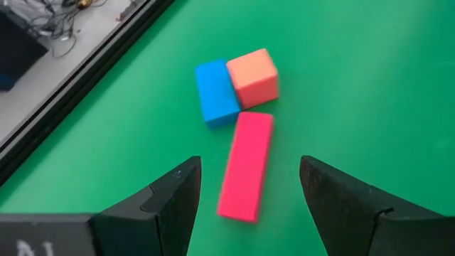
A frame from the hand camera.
> Does going left move the gripper away from the blue bar block at (x=220, y=105)?
(A) Yes
(B) No
B
> Quick check: if the gripper pushes 50 mm straight ahead, do the fingertips go beyond the blue bar block at (x=220, y=105)?
(A) Yes
(B) No
B
> Does the salmon-pink block at (x=239, y=203) need to move down or up in the image so that it reaches the blue bar block at (x=220, y=105)?
(A) up
(B) down
A
